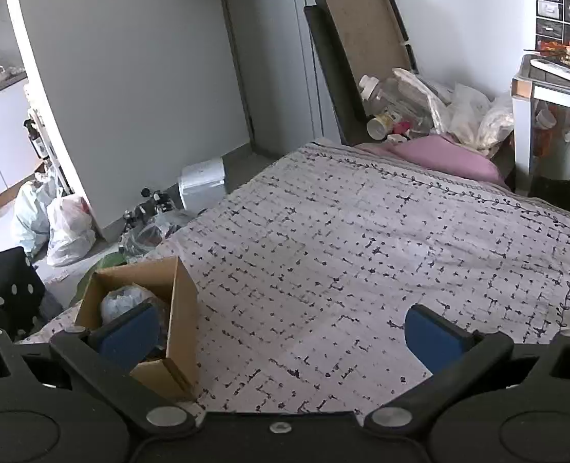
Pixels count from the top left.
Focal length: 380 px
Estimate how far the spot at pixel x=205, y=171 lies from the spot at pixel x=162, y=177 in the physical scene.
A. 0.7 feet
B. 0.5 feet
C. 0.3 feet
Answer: A. 0.7 feet
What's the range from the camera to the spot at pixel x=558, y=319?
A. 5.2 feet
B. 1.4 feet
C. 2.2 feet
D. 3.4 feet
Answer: B. 1.4 feet
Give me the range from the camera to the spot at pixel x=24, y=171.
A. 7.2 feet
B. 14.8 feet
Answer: A. 7.2 feet
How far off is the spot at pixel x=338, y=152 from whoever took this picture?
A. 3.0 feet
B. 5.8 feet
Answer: A. 3.0 feet
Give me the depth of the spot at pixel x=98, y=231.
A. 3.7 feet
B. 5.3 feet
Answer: B. 5.3 feet
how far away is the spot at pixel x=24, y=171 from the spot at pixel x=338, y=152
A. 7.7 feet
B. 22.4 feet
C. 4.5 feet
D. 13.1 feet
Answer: A. 7.7 feet
